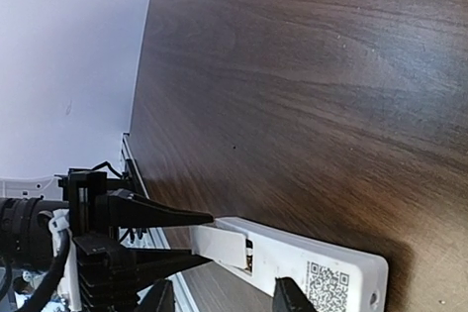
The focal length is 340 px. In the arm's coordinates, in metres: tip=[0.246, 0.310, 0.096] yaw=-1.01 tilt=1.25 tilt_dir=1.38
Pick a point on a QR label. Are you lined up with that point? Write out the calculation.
QR label: pixel (327, 285)
Spot straight below the gripper: (373, 265)
Gap right in the picture ≈ -0.023 m
Gap up in the picture ≈ -0.010 m
Picture right, in the arm's axes = (cos(yaw), sin(yaw)) = (cos(-1.01), sin(-1.01)) = (0.532, -0.847)
Picture up, in the arm's axes = (-sin(yaw), cos(yaw)) = (0.847, 0.532)
Move = gap right * picture right + gap up * picture up = -0.023 * (0.532, -0.847) + (-0.010) * (0.847, 0.532) = (-0.021, 0.014) m
New position = tip + move = (0.246, 0.310) + (-0.021, 0.014) = (0.225, 0.324) m
Distance to move = sqrt((-0.021)^2 + 0.014^2) = 0.025 m
Lined up (within 0.02 m)? 0.025 >= 0.02, so no
